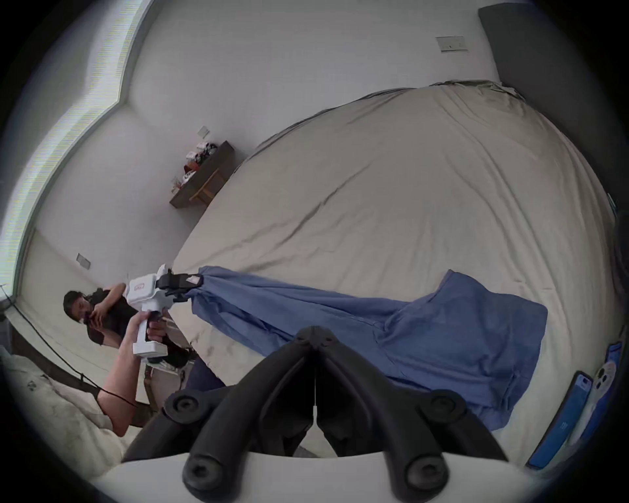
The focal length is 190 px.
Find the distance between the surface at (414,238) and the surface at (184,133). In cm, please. Around 244.2 centimetres.
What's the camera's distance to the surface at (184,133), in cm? It's 149.2 centimetres away.
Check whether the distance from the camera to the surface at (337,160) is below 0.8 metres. Yes.
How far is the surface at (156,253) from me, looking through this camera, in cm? I'd say 177.4 centimetres.
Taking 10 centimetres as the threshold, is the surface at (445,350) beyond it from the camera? Yes.
